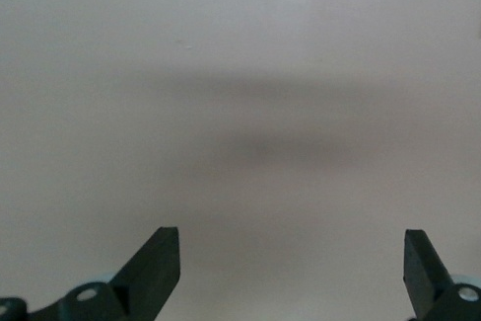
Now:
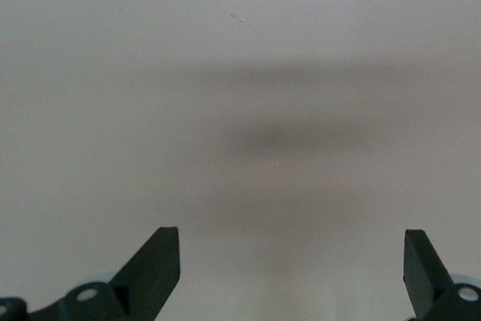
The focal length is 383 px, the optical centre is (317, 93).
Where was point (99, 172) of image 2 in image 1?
[13, 198]
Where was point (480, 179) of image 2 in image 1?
[424, 228]
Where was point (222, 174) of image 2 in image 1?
[154, 208]
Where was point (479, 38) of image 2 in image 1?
[431, 86]
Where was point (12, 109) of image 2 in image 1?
out of view
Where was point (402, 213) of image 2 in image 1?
[343, 260]
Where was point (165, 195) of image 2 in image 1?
[87, 227]
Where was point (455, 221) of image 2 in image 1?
[397, 271]
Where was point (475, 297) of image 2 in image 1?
on the gripper
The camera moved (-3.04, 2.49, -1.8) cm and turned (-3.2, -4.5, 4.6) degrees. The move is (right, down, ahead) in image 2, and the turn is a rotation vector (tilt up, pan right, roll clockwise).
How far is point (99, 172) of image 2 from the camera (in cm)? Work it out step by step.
Same point in image 1: (13, 198)
Lens distortion: small
Without the rotation = (13, 198) rotated by (3.2, 4.5, -4.6) degrees = (71, 191)
Disparity in x = 71 - 99 = -28 px
Pixels from centre = 71 - 317 = -246 px
Depth = (focal length * move right - pixels from centre * move ahead) / disparity = (383 * (-3.04) - (-246) * (-1.8)) / (-28) = (-1164.32 - 442.8) / (-28) = -1607.12 / (-28) = 57.4 cm
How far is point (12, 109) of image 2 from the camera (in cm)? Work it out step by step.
Same point in image 1: out of view, so can't triangulate
Estimated depth: about 53.9 cm
